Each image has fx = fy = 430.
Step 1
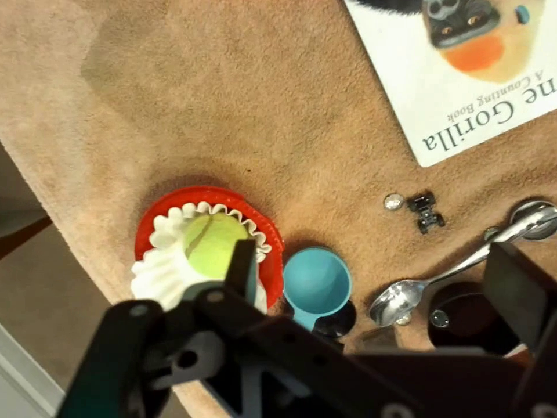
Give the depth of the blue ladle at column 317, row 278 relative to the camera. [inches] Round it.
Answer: 17 inches.
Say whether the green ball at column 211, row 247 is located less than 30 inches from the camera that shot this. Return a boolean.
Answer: True
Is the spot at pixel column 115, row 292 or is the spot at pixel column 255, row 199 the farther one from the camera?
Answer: The spot at pixel column 115, row 292.
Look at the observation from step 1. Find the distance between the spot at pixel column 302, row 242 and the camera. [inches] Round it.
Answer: 17 inches.
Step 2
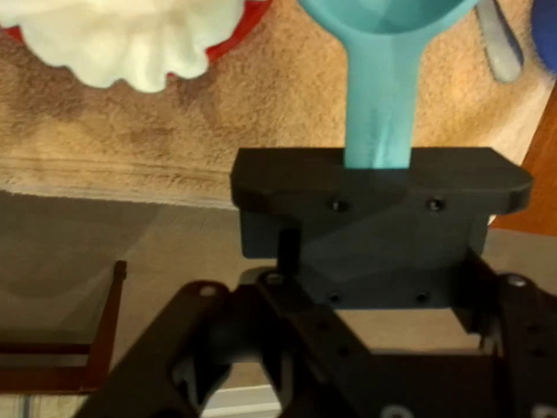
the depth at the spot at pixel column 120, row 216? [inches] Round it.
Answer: 45 inches.
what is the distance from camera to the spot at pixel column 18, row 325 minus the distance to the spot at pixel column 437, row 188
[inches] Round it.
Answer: 43 inches.
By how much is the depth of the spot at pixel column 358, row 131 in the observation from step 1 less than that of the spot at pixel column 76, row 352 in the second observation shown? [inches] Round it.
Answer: 31 inches.
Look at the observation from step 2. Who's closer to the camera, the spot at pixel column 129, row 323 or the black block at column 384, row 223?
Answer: The black block at column 384, row 223.
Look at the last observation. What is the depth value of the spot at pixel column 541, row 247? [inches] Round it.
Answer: 60 inches.
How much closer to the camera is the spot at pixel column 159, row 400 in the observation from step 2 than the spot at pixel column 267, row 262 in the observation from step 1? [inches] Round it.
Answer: 12 inches.
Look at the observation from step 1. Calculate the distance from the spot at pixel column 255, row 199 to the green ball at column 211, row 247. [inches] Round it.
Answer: 3 inches.
